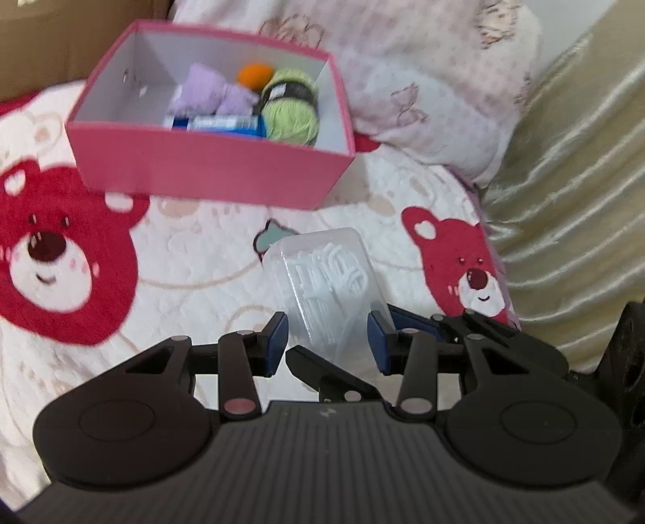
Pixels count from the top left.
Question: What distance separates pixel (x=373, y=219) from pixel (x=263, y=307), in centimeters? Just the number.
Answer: 19.0

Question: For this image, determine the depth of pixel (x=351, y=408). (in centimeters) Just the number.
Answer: 6.1

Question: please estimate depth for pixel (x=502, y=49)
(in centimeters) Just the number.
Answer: 35.6

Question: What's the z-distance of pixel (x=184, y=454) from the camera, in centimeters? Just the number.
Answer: 4.3

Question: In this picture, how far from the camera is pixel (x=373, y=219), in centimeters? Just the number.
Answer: 39.7

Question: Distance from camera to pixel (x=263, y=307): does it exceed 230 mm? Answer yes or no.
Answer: Yes

